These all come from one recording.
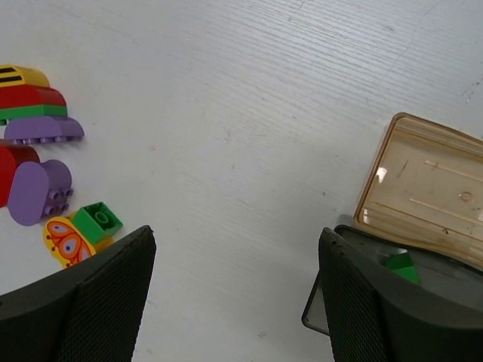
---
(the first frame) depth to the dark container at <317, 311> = 0.28 m.
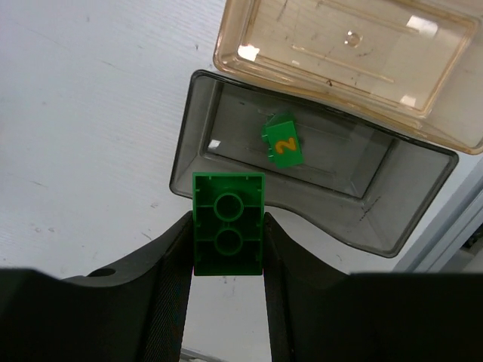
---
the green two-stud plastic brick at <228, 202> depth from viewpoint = 0.13 m.
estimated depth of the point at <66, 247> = 0.31 m.
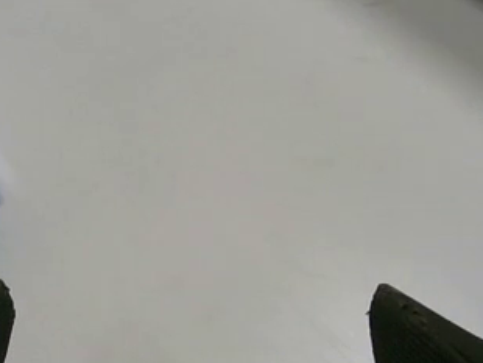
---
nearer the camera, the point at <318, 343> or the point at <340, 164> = The point at <318, 343>.
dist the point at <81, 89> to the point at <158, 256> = 0.14 m.
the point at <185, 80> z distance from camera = 0.40 m.
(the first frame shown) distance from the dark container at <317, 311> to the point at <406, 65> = 0.20 m.
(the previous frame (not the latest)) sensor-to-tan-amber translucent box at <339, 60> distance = 0.21 m.
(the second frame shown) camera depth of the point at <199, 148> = 0.25 m.
